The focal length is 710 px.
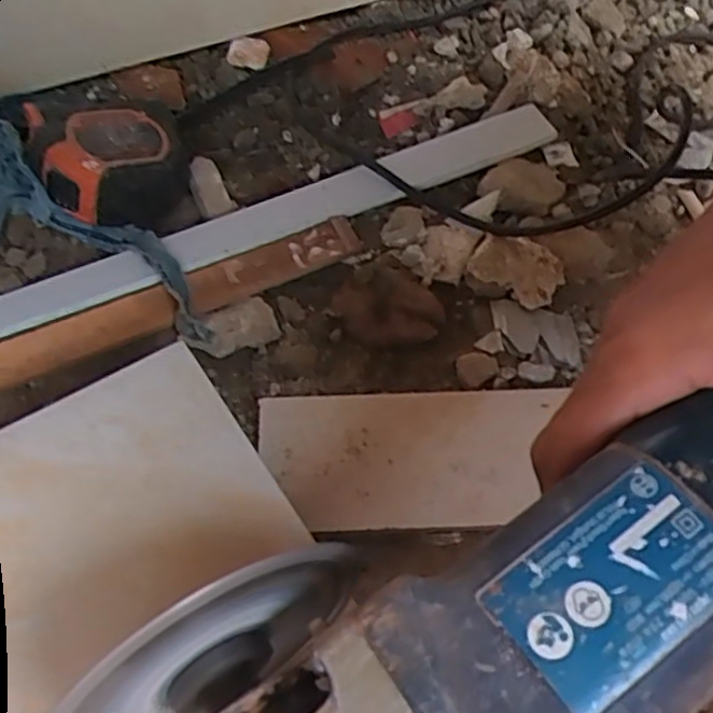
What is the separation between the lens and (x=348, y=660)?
6.45 inches

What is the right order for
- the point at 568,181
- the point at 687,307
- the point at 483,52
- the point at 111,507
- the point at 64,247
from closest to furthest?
the point at 687,307 → the point at 111,507 → the point at 64,247 → the point at 568,181 → the point at 483,52

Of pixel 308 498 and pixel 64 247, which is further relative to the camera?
pixel 64 247

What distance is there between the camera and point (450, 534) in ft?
1.178

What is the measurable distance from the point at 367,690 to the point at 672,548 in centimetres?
8.0

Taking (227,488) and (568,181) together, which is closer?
(227,488)

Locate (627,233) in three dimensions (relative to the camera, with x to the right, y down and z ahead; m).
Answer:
(0.188, -0.085, 0.493)

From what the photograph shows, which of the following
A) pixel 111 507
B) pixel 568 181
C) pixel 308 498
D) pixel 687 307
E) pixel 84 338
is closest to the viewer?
pixel 687 307

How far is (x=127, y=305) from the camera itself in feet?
1.339

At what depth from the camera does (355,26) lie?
584 millimetres

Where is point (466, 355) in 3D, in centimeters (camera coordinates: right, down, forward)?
(6.3, 0.0, 41.0)

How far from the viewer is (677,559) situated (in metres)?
0.170

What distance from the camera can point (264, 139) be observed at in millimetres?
496

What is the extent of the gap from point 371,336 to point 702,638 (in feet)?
0.885

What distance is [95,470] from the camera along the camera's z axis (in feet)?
0.947

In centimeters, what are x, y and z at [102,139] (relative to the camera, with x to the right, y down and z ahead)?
(-15.0, -12.8, 42.0)

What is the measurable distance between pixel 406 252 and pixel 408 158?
0.078m

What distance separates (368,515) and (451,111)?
12.45 inches

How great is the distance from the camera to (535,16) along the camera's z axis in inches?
23.27

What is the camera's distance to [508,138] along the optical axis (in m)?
0.493

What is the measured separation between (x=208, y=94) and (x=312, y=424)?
11.01 inches

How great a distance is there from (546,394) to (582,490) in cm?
20.6

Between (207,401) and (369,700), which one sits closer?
(369,700)
